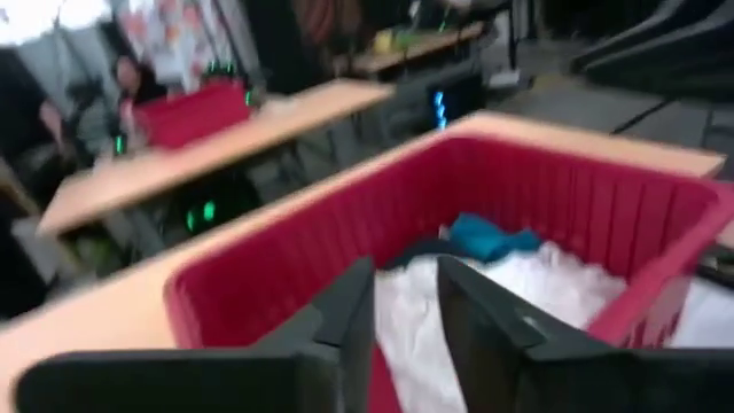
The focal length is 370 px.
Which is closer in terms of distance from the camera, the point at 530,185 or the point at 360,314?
the point at 360,314

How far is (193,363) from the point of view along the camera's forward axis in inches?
1.38

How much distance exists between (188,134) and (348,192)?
1837 mm

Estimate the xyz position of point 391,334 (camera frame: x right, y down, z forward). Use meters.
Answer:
(0.031, 0.178, 0.531)

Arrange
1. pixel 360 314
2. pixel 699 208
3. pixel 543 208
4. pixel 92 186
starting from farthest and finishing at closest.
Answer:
1. pixel 92 186
2. pixel 543 208
3. pixel 699 208
4. pixel 360 314

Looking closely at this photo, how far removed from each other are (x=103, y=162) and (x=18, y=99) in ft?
1.948

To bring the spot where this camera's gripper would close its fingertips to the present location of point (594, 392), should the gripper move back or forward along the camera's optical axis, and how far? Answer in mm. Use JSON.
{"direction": "back", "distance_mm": 69}

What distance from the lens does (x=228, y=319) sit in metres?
0.515

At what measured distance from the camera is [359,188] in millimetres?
584

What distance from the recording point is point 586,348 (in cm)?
5.7

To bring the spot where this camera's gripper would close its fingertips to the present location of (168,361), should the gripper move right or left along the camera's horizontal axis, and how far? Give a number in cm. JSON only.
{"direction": "left", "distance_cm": 2.9}

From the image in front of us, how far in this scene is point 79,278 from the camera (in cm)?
239.6

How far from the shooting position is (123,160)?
7.178 ft

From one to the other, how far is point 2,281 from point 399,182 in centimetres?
280.9

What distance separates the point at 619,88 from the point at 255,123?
220.8cm

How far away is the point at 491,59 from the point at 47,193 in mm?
3459

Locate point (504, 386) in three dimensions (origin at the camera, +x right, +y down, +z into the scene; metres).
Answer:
(0.023, 0.030, 0.063)

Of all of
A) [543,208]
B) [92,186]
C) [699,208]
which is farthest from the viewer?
[92,186]

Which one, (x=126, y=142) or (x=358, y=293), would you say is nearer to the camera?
(x=358, y=293)

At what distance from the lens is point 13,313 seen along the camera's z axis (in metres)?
2.175

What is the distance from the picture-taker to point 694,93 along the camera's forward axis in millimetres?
185

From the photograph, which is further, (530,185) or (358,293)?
(530,185)

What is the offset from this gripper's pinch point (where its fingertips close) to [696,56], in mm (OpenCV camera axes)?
(166, -102, 89)

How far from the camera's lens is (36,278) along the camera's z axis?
241.9 centimetres

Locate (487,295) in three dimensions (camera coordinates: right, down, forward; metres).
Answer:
(0.025, 0.018, 0.078)

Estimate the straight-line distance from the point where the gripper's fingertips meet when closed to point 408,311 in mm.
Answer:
460

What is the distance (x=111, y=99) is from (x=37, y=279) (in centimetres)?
136.4
